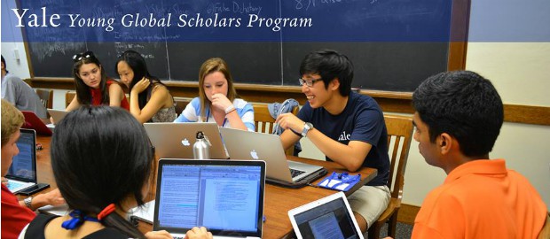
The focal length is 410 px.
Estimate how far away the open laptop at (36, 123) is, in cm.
259.4
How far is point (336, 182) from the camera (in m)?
1.667
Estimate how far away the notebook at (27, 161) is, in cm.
178.6
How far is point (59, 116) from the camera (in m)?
2.459
